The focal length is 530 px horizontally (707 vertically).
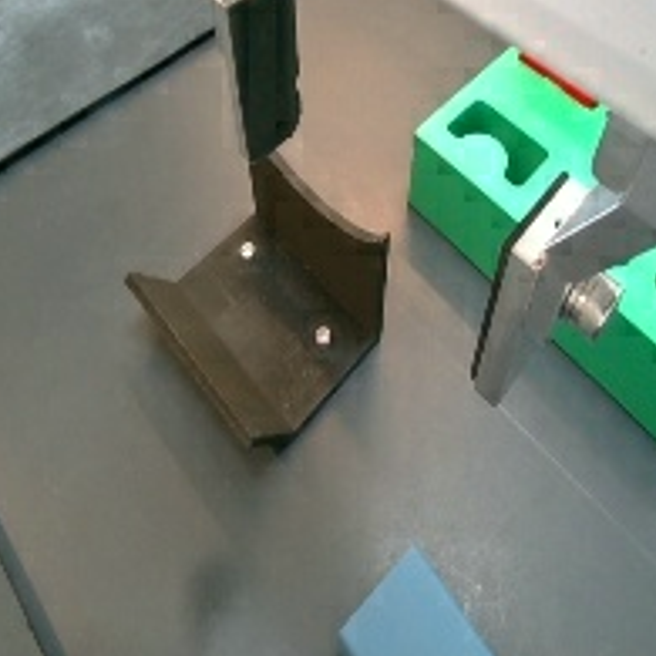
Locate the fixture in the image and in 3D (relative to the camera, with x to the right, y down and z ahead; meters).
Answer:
[267,328], at (-0.039, 0.000, 0.341)

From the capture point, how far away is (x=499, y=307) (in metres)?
0.116

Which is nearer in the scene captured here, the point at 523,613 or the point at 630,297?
the point at 523,613

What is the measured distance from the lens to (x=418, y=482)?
30.0 cm

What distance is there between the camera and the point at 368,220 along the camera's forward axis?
0.390 metres

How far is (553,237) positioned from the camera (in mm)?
103

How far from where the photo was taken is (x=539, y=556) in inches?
10.98

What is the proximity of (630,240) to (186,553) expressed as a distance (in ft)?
0.840

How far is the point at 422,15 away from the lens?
507 millimetres

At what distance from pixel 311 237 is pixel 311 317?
3.9 centimetres

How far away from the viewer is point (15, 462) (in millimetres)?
312

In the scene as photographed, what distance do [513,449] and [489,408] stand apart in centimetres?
2.3

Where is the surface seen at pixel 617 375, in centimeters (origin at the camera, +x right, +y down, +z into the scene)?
(17.5, 2.1, 30.9)

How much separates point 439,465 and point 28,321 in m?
0.278

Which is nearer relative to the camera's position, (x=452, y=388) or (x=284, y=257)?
(x=452, y=388)

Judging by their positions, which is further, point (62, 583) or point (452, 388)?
point (452, 388)

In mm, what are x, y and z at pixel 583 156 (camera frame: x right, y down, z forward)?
(171, -86, 344)

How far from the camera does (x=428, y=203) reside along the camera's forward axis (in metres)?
0.378
